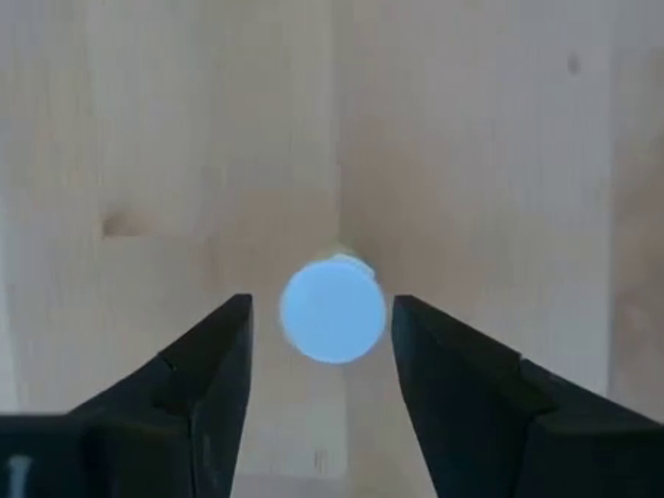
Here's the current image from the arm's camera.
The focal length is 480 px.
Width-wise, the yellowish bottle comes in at 0.03 metres.
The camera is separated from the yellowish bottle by 0.12 metres.
